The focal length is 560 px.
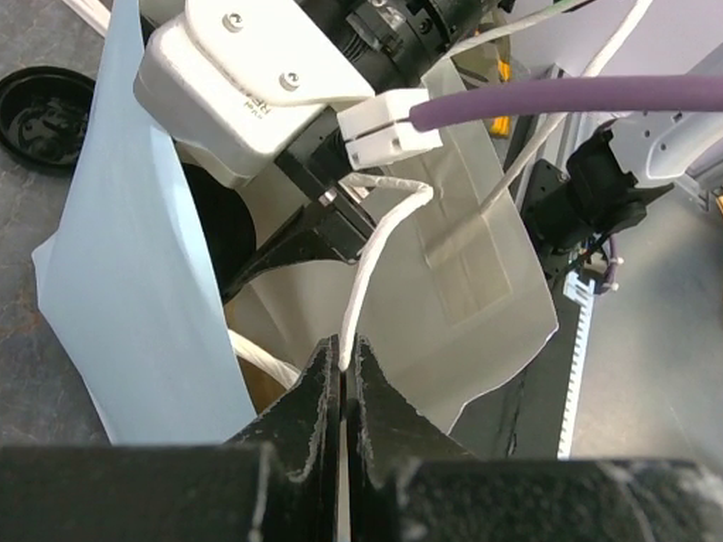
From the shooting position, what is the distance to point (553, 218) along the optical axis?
0.59 m

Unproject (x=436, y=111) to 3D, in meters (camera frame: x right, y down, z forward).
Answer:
(0.017, -0.037, 0.130)

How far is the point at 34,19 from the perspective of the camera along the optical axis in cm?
46.1

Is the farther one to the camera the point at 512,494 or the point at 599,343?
the point at 599,343

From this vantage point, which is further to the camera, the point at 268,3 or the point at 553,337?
the point at 553,337

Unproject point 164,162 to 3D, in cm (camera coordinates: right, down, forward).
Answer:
(-5.8, -3.2, 16.2)

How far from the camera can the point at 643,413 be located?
0.59 metres

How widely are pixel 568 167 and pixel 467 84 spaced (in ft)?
0.50

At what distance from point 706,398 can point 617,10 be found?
19.74 inches

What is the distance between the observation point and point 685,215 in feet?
2.61

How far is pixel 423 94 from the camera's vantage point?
0.445ft

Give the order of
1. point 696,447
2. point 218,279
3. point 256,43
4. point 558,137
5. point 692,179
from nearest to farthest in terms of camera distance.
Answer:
point 256,43 → point 218,279 → point 696,447 → point 558,137 → point 692,179

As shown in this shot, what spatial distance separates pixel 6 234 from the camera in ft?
1.25

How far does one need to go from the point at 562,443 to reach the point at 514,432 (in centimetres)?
5.8

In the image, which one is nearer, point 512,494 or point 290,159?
point 512,494

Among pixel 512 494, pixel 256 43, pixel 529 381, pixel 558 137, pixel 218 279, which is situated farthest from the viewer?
pixel 558 137

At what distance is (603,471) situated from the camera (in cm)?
3.3

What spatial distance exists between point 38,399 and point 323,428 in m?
0.34

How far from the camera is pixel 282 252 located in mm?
256

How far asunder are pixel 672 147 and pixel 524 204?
7.33 inches

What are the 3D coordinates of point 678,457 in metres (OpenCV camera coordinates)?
(0.336, 0.198, 0.587)

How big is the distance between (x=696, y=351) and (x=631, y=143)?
32.4 cm

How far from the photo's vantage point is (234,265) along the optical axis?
0.30 meters
